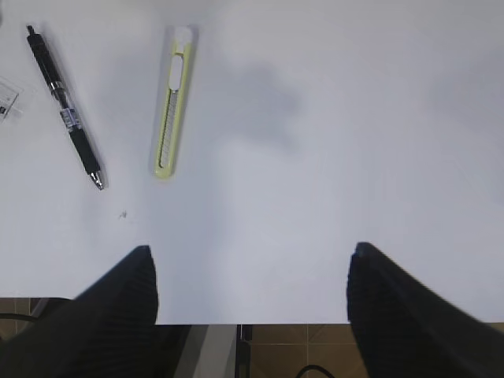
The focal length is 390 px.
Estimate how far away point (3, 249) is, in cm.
33.8
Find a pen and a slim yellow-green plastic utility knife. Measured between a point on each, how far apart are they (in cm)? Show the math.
Pen: at (41, 53), depth ≈ 31.8 cm
Slim yellow-green plastic utility knife: at (172, 114), depth ≈ 32.6 cm
Offset in the image plane ≈ 11.5 cm
Depth offset = 32.6 - 31.8 = 0.8 cm
Straight-line distance = sqrt(offset in the image plane^2 + depth offset^2) = sqrt(11.5^2 + 0.8^2) = 11.5 cm
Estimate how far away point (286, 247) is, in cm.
33.6
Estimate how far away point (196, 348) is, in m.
0.824
